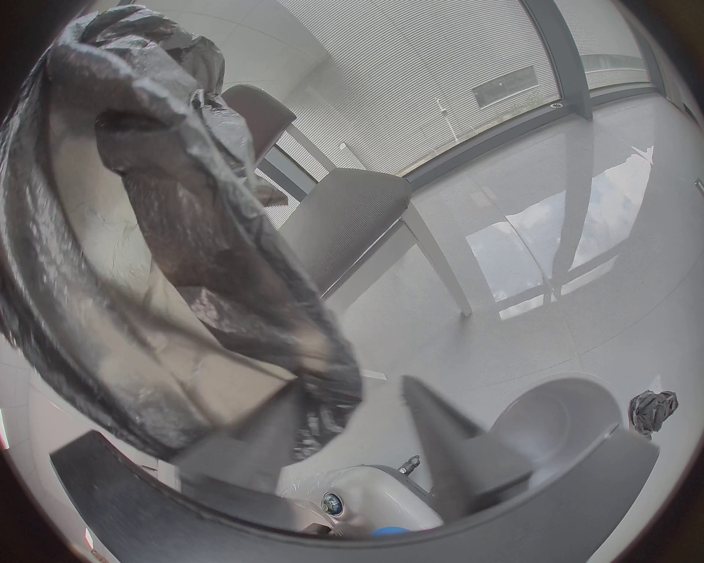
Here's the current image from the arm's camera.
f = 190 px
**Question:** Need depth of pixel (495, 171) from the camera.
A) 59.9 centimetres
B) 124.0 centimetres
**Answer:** A) 59.9 centimetres

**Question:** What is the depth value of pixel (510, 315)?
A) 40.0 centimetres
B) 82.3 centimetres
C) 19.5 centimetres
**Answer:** A) 40.0 centimetres

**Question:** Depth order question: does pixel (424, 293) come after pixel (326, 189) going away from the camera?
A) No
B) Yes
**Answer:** B) Yes

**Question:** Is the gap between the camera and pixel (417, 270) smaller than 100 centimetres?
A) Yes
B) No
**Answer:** A) Yes

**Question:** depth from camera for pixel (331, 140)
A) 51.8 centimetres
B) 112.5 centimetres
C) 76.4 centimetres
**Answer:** C) 76.4 centimetres

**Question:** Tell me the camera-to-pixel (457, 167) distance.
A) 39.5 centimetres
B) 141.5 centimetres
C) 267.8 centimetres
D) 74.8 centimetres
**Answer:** D) 74.8 centimetres

